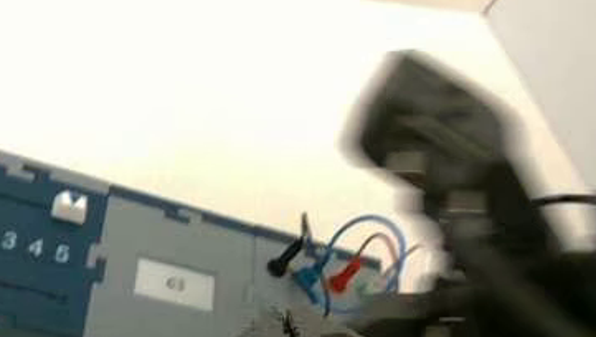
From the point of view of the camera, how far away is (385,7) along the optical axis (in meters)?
0.89

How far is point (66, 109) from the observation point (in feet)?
1.86

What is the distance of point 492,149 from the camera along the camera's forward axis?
22.0cm

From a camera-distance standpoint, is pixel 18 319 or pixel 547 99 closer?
pixel 18 319

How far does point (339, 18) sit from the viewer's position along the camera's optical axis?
32.61 inches

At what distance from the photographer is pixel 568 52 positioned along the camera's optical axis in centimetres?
88.2

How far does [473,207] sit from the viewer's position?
220 millimetres

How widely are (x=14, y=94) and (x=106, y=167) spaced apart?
0.304ft

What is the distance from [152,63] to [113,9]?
0.230 ft

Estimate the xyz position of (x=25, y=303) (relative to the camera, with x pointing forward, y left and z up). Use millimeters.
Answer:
(368, 146, -72)

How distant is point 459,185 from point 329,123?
0.50 meters

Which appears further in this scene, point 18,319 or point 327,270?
point 327,270

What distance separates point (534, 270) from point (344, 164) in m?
0.45

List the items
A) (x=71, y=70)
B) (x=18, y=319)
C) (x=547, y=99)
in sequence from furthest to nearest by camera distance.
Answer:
1. (x=547, y=99)
2. (x=71, y=70)
3. (x=18, y=319)

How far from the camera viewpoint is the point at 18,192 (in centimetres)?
40.4

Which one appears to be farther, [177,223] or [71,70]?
[71,70]

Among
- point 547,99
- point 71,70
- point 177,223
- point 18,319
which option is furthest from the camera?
point 547,99

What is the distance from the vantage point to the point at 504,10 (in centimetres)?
96.4

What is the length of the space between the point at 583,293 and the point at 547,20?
0.73 m

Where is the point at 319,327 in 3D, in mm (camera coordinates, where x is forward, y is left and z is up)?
(122, -4, -28)

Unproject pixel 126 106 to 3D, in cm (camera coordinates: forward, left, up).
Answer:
(60.0, 14.6, 5.2)

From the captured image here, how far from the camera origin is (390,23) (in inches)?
34.34

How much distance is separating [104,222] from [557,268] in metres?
0.27
